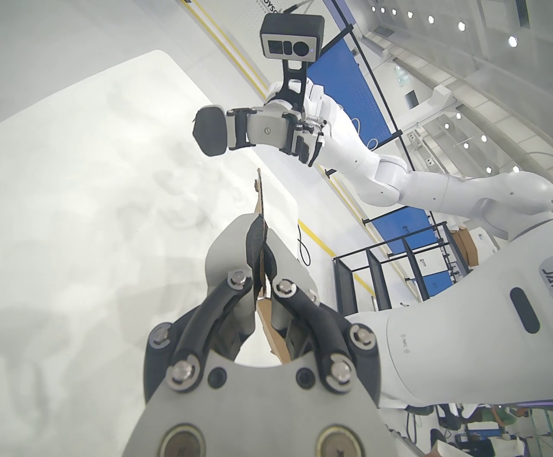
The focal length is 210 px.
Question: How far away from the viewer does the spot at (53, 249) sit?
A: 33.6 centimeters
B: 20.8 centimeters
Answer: B

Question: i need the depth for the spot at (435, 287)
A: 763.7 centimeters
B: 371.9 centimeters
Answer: B

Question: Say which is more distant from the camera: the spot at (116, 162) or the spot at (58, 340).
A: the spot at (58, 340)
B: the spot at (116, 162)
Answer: B

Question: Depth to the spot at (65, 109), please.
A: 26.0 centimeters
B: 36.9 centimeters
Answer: A

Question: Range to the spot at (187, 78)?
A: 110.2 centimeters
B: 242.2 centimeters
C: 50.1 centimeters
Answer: C

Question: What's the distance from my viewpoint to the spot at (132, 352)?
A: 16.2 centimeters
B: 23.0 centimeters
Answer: B

